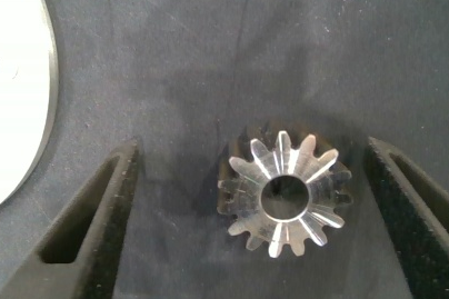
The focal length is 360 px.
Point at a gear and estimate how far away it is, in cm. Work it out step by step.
Location: (285, 192)
Edges: (228, 193), (346, 193)
Span in pixels = 346 - 228 = 118 px
True span ~ 3.8 cm
Depth = focal length * true span / span in pixels = 360 * 3.8 / 118 = 11.6 cm
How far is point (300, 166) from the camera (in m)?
0.112
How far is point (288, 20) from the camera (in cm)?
11.7
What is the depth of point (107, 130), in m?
0.130
